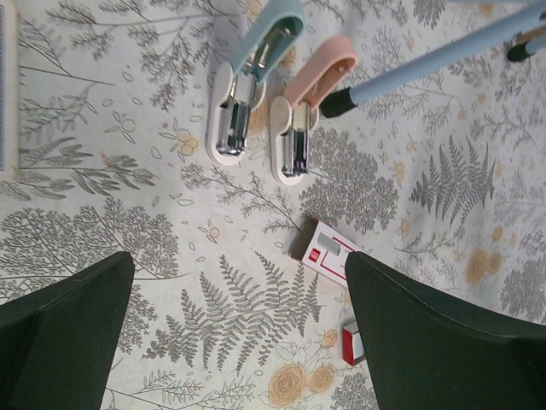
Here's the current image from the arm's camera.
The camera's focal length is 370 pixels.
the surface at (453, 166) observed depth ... 41.5 cm
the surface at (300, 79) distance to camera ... 24.6 cm
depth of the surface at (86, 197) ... 21.6 cm
